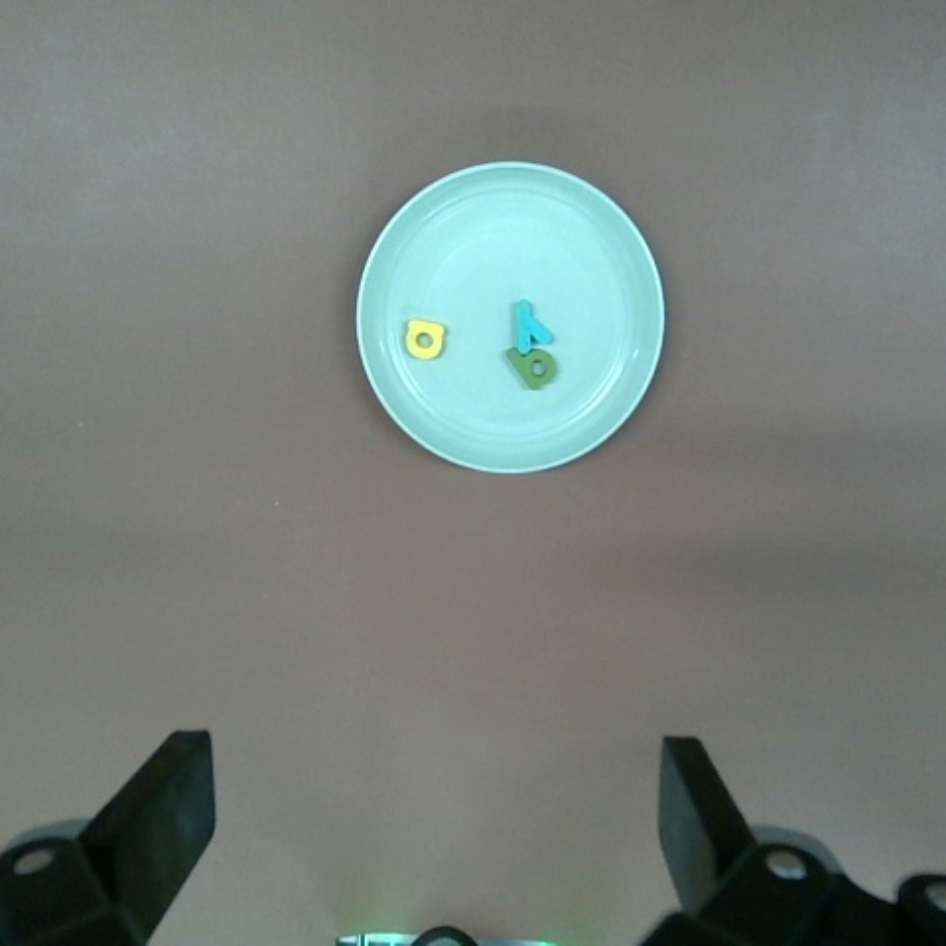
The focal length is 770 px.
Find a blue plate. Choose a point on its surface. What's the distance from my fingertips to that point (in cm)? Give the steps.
Where the fingertips would meet: at (443, 753), depth ≈ 16.4 cm
Blue plate: at (495, 247), depth ≈ 49.8 cm
Forward = object depth - fingertip depth = 49.8 - 16.4 = 33.4 cm
Right of the fingertips ≈ 1.2 cm
Down from the fingertips ≈ -20.9 cm
Distance = √(forward² + right² + down²) = √(33.4² + 1.2² + (-20.9)²) = 39.4 cm
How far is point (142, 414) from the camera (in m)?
0.54
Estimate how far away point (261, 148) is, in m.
0.49
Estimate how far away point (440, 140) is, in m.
0.49
